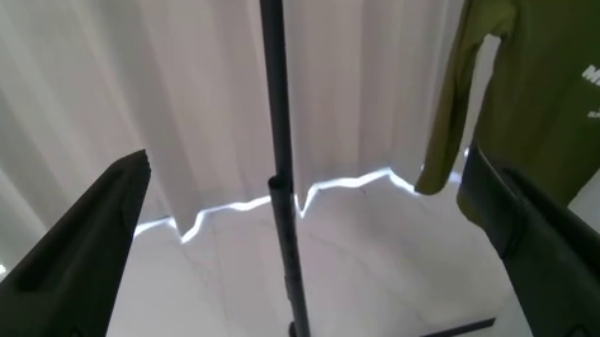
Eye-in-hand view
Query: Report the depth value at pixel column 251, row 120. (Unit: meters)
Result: 1.24
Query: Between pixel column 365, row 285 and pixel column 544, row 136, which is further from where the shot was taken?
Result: pixel column 365, row 285
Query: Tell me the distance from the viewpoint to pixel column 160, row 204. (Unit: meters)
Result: 1.32
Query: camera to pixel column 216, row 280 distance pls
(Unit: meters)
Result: 1.23
